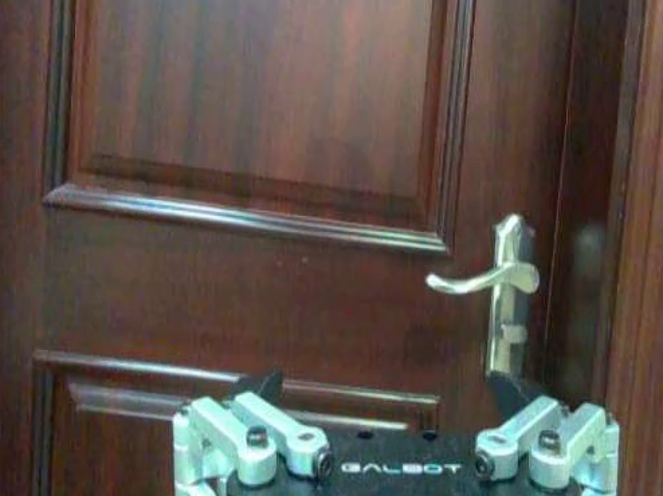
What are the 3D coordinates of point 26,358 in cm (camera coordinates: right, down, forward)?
(-32.9, 9.0, 50.3)

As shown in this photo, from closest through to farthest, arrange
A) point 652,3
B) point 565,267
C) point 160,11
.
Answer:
point 652,3 → point 565,267 → point 160,11

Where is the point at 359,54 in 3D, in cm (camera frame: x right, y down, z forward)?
(3.1, -15.9, 47.4)

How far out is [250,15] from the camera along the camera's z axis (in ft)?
1.564

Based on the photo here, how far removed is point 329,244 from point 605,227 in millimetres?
274

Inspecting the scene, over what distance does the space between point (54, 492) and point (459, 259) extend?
490 mm

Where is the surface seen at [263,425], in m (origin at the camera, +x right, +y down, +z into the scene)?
(-0.023, 0.045, 0.153)

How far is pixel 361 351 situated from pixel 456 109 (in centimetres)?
22.8

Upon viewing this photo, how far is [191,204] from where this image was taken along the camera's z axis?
48.9 cm

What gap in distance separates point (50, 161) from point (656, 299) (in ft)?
1.989

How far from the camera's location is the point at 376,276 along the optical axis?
19.09 inches

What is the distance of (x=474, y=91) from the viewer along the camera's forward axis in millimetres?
470

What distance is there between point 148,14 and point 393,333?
371 mm

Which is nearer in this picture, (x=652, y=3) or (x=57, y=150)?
(x=652, y=3)

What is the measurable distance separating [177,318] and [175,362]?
3.7 cm

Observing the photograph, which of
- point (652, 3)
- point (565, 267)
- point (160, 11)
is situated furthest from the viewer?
point (160, 11)

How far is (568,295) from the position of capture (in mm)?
432

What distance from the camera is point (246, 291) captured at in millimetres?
492

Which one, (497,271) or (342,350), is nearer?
(497,271)

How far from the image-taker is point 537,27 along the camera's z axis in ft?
1.517

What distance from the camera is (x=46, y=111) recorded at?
0.488 m

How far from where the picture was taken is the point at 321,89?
47.8 cm

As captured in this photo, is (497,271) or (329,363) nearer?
(497,271)
